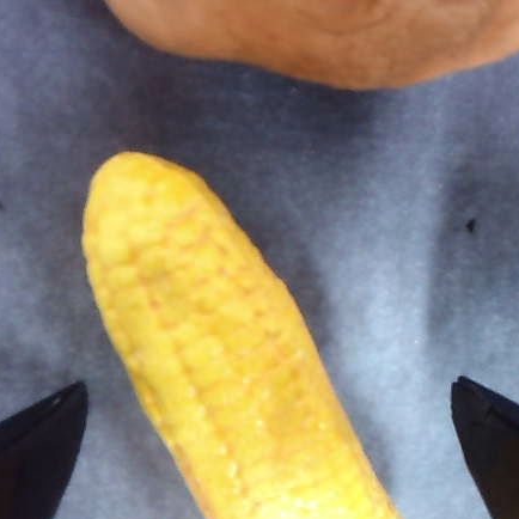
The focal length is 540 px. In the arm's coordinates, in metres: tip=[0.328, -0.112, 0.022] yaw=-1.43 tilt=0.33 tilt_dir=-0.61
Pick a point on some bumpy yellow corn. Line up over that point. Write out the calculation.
Bumpy yellow corn: at (207, 329)
Spot straight below the gripper: (270, 397)
Error right in the picture ≈ -0.018 m
Error up in the picture ≈ 0.023 m
Picture right, in the arm's axes = (cos(yaw), sin(yaw)) = (cos(-1.43), sin(-1.43)) = (0.140, -0.990)
Picture up, in the arm's axes = (-sin(yaw), cos(yaw)) = (0.990, 0.140)
Move = error right × picture right + error up × picture up = -0.018 × (0.140, -0.990) + 0.023 × (0.990, 0.140) = (0.020, 0.021) m
New position = tip + move = (0.328, -0.112) + (0.020, 0.021) = (0.348, -0.091) m
Length of the move = √(0.020² + 0.021²) = 0.029 m
Already lined up (within 0.02 m)? 0.029 ≥ 0.02, so no
